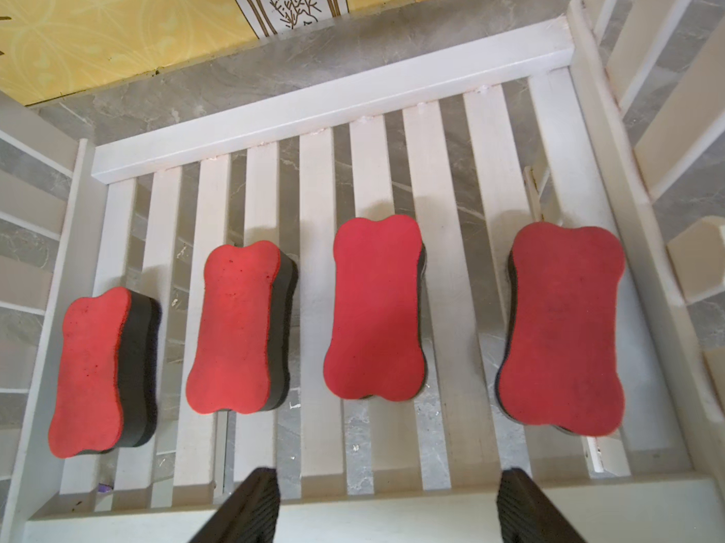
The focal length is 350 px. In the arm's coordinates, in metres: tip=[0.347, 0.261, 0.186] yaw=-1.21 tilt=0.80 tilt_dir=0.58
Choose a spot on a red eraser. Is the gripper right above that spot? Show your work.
Red eraser: pixel (376, 362)
Where the gripper would land: (409, 462)
Offset right in the picture ≈ -0.009 m
Offset up in the picture ≈ 0.035 m
Picture right, in the arm's axes = (cos(yaw), sin(yaw)) = (cos(-1.21), sin(-1.21)) = (0.353, -0.936)
Picture up, in the arm's axes = (-sin(yaw), cos(yaw)) = (0.936, 0.353)
Move = offset right * picture right + offset up * picture up = -0.009 * (0.353, -0.936) + 0.035 * (0.936, 0.353) = (0.030, 0.021) m
Goal = tip + move = (0.347, 0.261) + (0.030, 0.021) = (0.377, 0.282) m
Length of the move = sqrt(0.030^2 + 0.021^2) = 0.037 m
Lined up (within 0.02 m)? 0.037 >= 0.02, so no
